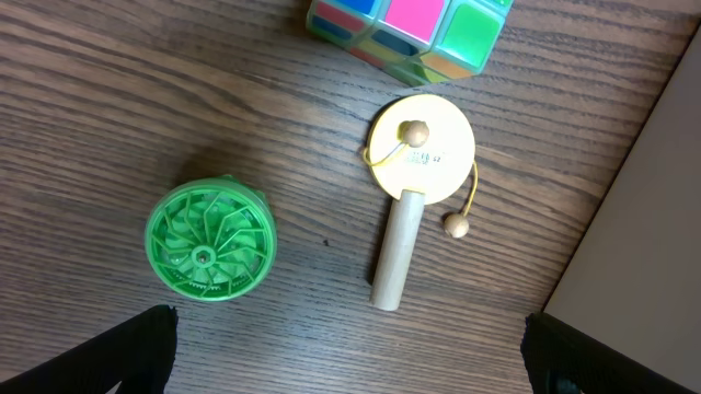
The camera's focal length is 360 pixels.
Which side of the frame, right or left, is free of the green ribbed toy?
right
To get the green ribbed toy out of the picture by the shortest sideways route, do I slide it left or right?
left
